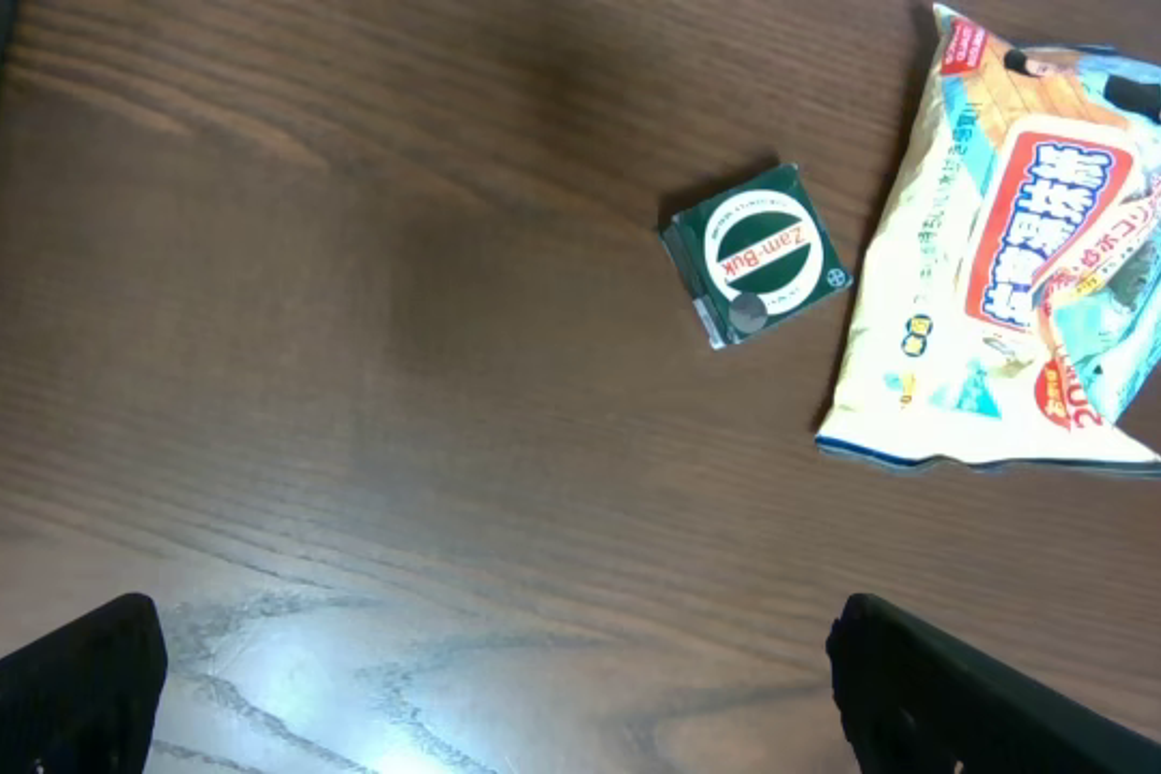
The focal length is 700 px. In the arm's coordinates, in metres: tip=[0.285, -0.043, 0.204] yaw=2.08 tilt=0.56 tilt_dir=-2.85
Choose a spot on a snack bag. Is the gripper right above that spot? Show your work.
Snack bag: pixel (1013, 314)
Spot straight below the gripper: (424, 509)
Error right in the image ≈ 0.241 m
Error up in the image ≈ 0.084 m
Image right, in the arm's axes = (cos(yaw), sin(yaw)) = (cos(2.08), sin(2.08)) = (-0.487, 0.873)
Image up, in the arm's axes = (-sin(yaw), cos(yaw)) = (-0.873, -0.487)
Move = error right * image right + error up * image up = 0.241 * (-0.487, 0.873) + 0.084 * (-0.873, -0.487) = (-0.191, 0.169) m
New position = tip + move = (0.285, -0.043) + (-0.191, 0.169) = (0.094, 0.126) m
Distance to move = sqrt((-0.191)^2 + 0.169^2) = 0.255 m
Lined up (within 0.02 m)? 0.255 >= 0.02, so no
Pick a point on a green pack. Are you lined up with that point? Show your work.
Green pack: pixel (751, 248)
Spot straight below the gripper: (424, 509)
Error right in the image ≈ 0.138 m
Error up in the image ≈ 0.114 m
Image right, in the arm's axes = (cos(yaw), sin(yaw)) = (cos(2.08), sin(2.08)) = (-0.487, 0.873)
Image up, in the arm's axes = (-sin(yaw), cos(yaw)) = (-0.873, -0.487)
Move = error right * image right + error up * image up = 0.138 * (-0.487, 0.873) + 0.114 * (-0.873, -0.487) = (-0.167, 0.065) m
New position = tip + move = (0.285, -0.043) + (-0.167, 0.065) = (0.118, 0.022) m
Distance to move = sqrt((-0.167)^2 + 0.065^2) = 0.179 m
Lined up (within 0.02 m)? 0.179 >= 0.02, so no
